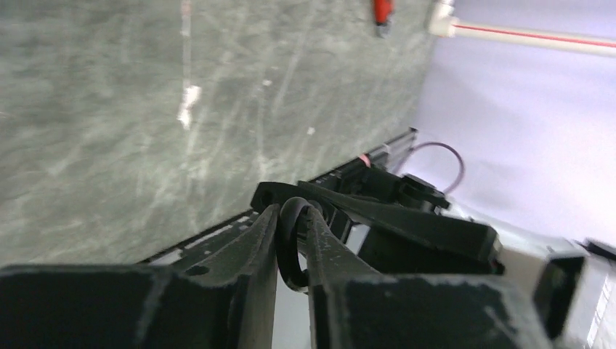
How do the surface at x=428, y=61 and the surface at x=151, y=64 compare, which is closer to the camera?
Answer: The surface at x=151, y=64
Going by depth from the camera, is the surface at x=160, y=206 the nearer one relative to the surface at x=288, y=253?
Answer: No
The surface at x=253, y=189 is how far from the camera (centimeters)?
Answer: 33.2 centimetres
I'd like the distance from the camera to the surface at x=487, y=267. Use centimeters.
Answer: 17.4 centimetres
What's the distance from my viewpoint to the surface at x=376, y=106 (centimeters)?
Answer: 52.0 centimetres
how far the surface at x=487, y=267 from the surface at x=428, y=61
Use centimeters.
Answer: 58.8 centimetres
